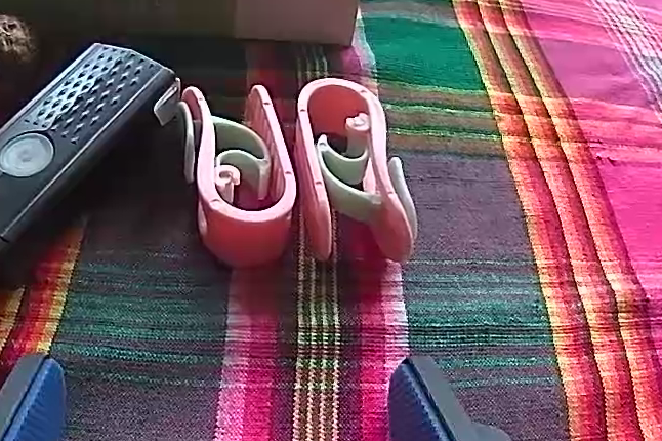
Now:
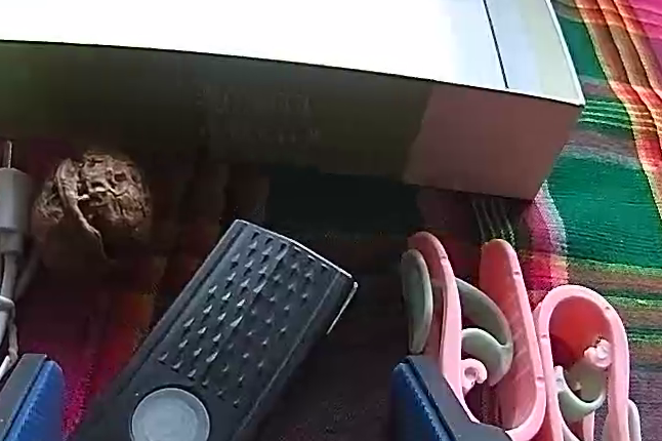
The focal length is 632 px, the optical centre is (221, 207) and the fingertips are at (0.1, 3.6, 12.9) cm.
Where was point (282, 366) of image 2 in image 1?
[112, 120]
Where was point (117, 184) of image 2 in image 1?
[10, 29]
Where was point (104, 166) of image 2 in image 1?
[1, 20]
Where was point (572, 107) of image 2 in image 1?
out of view
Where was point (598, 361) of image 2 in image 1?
[357, 127]
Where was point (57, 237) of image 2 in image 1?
out of view
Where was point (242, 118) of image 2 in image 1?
out of view
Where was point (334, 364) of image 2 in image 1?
[171, 150]
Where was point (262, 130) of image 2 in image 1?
[123, 3]
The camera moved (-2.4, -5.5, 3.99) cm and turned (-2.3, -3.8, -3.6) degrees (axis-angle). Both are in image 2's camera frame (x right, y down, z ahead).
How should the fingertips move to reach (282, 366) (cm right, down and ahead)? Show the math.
In image 1: (112, 120)
Lens distortion: small
With the camera's turn undone = (112, 120) rotated by (2.3, 3.8, 3.6) degrees = (161, 90)
Shift in y = 90 - 366 = -276 px
Pixels from centre = 90 - 207 = -117 px
Depth = (focal length * move down - pixels from centre * move ahead) / shift = (632 * (-5.5) - (-117) * 3.99) / (-276) = (-3476 - (-466.83)) / (-276) = -3009.17 / (-276) = 10.9 cm
Right of the camera = (x - centre x) * depth / focal length = (282 - 221) * 10.9 / 632 = 1.1 cm
Down from the camera = (y - centre y) * depth / focal length = (366 - 207) * 10.9 / 632 = 2.7 cm
From the fingertips = (right, down, depth) - fingertips = (1.1, 2.7, 10.9) - (0.1, 3.6, 12.9) = (1.0, -0.9, -2.0) cm
Between the fingers? maybe
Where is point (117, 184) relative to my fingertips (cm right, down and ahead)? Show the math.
In image 1: (10, 29)
Lens distortion: too large to triangulate
Depth: about 12.7 cm
Right of the camera = (x - centre x) * depth / focal length = (117 - 221) * 12.7 / 632 = -2.1 cm
Down from the camera = (y - centre y) * depth / focal length = (184 - 207) * 12.7 / 632 = -0.5 cm
From the fingertips = (right, down, depth) - fingertips = (-2.1, -0.5, 12.7) - (0.1, 3.6, 12.9) = (-2.2, -4.1, -0.2) cm
Between the fingers? no
